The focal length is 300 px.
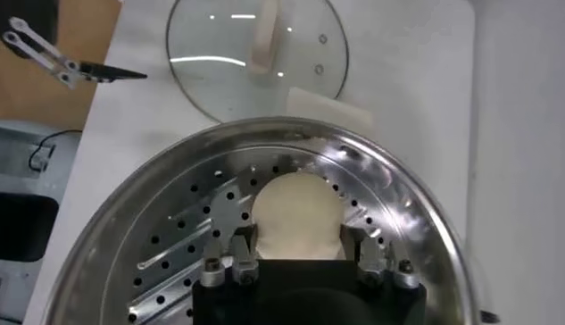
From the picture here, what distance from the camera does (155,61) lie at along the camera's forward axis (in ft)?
1.387

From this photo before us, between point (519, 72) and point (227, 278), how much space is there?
51.7 centimetres

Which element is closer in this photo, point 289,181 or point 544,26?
point 289,181

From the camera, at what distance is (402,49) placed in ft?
1.640

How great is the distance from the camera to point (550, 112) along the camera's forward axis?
0.383 metres

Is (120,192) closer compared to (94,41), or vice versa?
(120,192)

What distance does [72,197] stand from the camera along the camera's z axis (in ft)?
1.223

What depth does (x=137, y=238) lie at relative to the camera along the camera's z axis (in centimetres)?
22.9

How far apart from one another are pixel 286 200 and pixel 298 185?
1.5 cm

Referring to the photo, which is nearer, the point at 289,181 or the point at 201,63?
the point at 289,181

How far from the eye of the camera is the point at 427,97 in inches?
19.38

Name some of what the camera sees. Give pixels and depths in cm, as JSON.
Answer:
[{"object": "steamed baozi", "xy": [295, 216], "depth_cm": 22.6}]

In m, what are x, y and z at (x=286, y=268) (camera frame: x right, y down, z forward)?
(0.002, 0.056, 0.155)

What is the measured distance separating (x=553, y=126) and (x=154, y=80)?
53.6 centimetres

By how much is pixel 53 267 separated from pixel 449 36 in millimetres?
694

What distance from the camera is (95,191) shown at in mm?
378

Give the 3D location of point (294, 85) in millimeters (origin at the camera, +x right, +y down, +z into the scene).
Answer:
(18, -117, 451)

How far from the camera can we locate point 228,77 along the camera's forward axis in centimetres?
43.6
